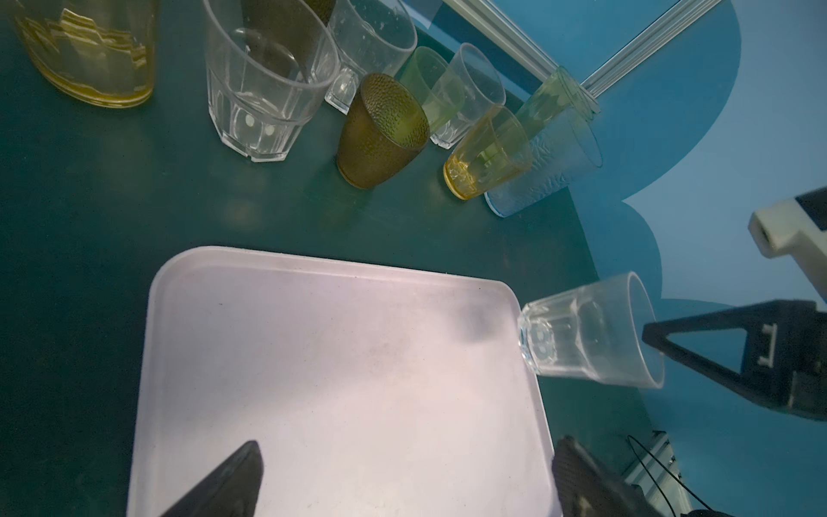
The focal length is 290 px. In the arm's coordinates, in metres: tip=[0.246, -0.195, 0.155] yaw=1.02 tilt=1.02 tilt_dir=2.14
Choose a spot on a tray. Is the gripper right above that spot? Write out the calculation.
Tray: pixel (357, 365)
Spot straight below the gripper: (285, 437)
Error right in the picture ≈ 0.050 m
Error up in the picture ≈ 0.050 m
Picture right, in the arm's axes = (cos(yaw), sin(yaw)) = (cos(1.02), sin(1.02)) = (0.523, 0.852)
Picture up, in the arm's axes = (-sin(yaw), cos(yaw)) = (-0.852, 0.523)
Move = error right × picture right + error up × picture up = 0.050 × (0.523, 0.852) + 0.050 × (-0.852, 0.523) = (-0.016, 0.069) m
Goal = tip + move = (0.246, -0.195) + (-0.016, 0.069) = (0.230, -0.126) m
Length of the move = √((-0.016)² + 0.069²) = 0.071 m
Lined up (within 0.02 m)? 0.071 ≥ 0.02, so no
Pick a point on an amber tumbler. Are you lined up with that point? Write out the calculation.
Amber tumbler: pixel (386, 133)
Spot straight below the gripper: (285, 437)
Error right in the picture ≈ 0.025 m
Error up in the picture ≈ 0.209 m
Picture right, in the arm's axes = (cos(yaw), sin(yaw)) = (cos(1.02), sin(1.02)) = (0.523, 0.852)
Picture up, in the arm's axes = (-sin(yaw), cos(yaw)) = (-0.852, 0.523)
Move = error right × picture right + error up × picture up = 0.025 × (0.523, 0.852) + 0.209 × (-0.852, 0.523) = (-0.165, 0.131) m
Goal = tip + move = (0.246, -0.195) + (-0.165, 0.131) = (0.081, -0.064) m
Length of the move = √((-0.165)² + 0.131²) = 0.211 m
Lined up (within 0.02 m)? 0.211 ≥ 0.02, so no
